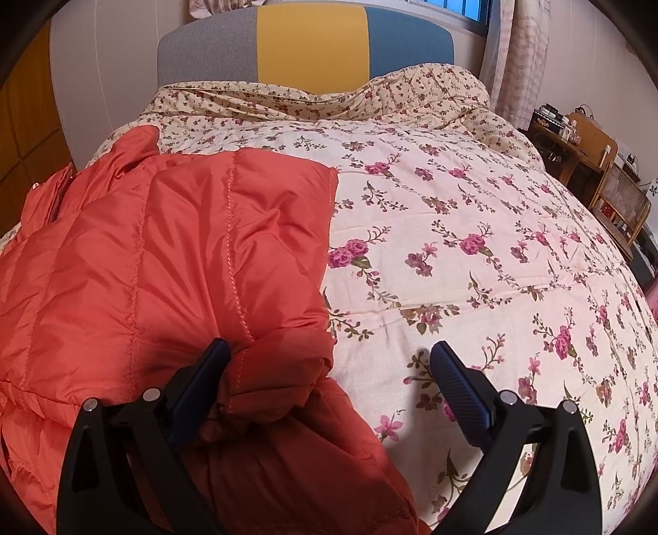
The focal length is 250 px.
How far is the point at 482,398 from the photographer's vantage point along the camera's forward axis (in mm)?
64

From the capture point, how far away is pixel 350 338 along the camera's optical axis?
0.417 feet

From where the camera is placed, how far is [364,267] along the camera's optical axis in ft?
0.521

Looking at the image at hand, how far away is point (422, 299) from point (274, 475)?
0.398 feet

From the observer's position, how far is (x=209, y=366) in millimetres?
85

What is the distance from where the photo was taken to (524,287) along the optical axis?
150mm

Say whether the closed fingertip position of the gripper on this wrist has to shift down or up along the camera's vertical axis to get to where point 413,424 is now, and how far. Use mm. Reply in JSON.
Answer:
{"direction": "down", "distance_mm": 32}

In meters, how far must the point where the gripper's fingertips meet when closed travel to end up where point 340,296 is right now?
0.029

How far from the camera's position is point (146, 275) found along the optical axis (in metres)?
0.100

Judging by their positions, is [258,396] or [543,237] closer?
[258,396]

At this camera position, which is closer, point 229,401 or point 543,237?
point 229,401

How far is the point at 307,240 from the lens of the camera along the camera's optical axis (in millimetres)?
125

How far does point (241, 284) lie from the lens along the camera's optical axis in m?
0.104

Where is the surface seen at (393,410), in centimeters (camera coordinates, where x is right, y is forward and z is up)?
(3.0, 10.2, -6.2)

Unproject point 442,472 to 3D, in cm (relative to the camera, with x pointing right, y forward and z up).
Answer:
(5.2, 8.0, -9.0)

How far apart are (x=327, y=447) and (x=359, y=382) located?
39mm

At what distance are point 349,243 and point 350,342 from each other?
0.241 feet

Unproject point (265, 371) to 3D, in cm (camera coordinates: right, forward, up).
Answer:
(-2.3, 8.5, -3.5)

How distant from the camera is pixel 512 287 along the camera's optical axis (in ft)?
0.492

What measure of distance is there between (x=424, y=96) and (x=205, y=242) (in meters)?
0.974

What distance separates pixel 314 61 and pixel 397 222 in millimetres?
809

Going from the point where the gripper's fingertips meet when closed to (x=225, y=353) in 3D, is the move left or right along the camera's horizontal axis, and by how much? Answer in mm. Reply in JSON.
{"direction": "left", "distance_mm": 45}

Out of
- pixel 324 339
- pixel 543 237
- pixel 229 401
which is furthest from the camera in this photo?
pixel 543 237

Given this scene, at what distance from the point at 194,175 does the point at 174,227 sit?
0.041 m

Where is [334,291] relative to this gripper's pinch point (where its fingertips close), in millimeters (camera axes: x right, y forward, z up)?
(2, 17, 27)

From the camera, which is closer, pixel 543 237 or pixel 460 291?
pixel 460 291

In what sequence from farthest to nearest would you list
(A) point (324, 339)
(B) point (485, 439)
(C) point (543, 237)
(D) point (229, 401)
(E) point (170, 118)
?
(E) point (170, 118) → (C) point (543, 237) → (A) point (324, 339) → (D) point (229, 401) → (B) point (485, 439)
